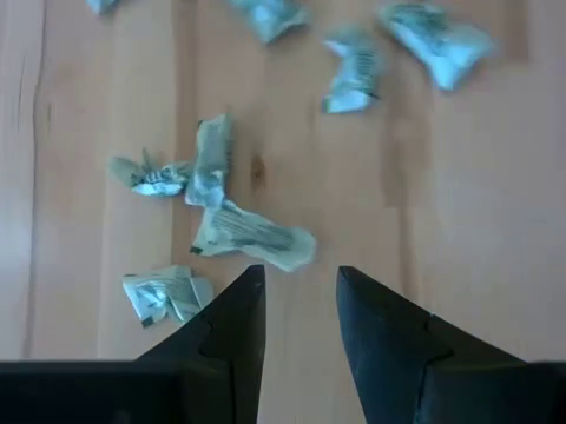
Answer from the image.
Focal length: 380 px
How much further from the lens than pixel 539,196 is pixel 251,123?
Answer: 3.3 centimetres
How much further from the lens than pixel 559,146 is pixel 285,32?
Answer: 3.4 centimetres
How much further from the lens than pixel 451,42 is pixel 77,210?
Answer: 5.1 centimetres
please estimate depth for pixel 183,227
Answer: 20.0 centimetres
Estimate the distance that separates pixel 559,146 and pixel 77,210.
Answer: 24.4 centimetres
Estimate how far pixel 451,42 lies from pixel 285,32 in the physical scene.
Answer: 8.2 centimetres
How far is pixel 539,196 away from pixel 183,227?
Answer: 16.6 centimetres
